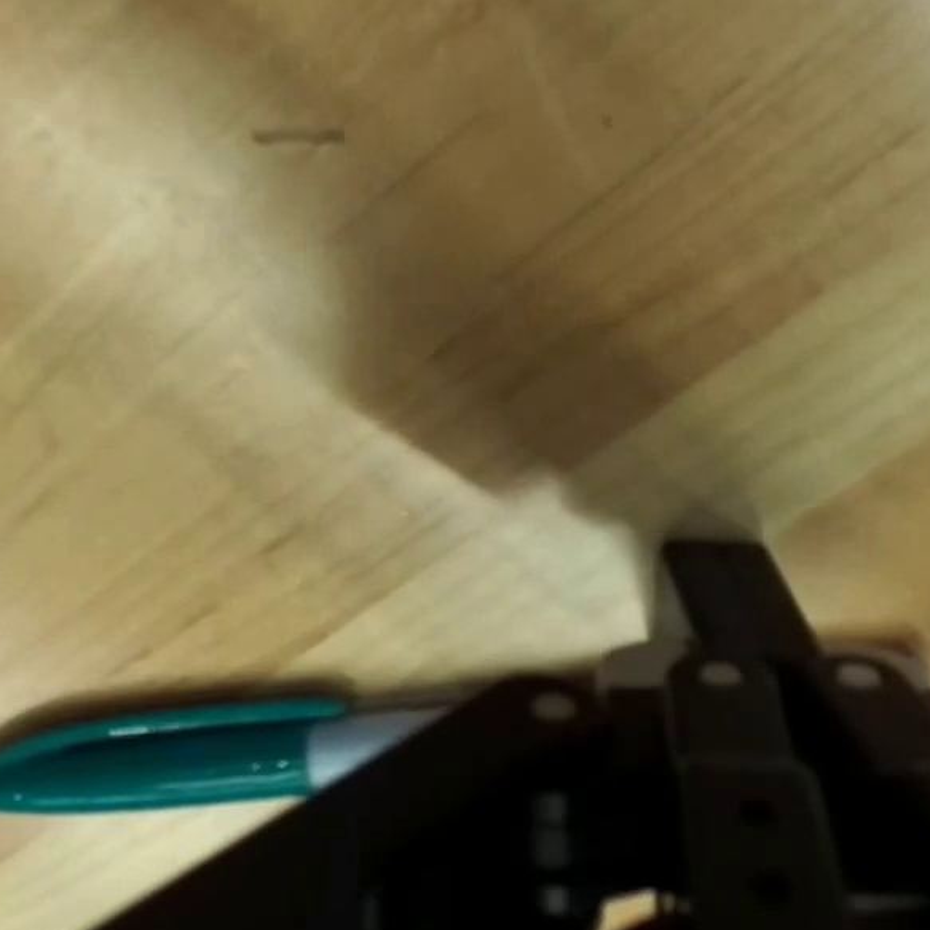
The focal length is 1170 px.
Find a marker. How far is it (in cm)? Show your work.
Position in the image: (244, 752)
Edges: (198, 707), (207, 803)
Apparent span = sqrt((207 - 198)**2 + (803 - 707)**2) = 96 px
Actual span ~ 1.4 cm
Distance from the camera = focal length * actual span / apparent span = 1170 * 1.4 / 96 = 17.1 cm
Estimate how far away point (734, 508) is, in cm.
16.2
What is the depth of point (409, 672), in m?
0.175
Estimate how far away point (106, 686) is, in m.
0.175
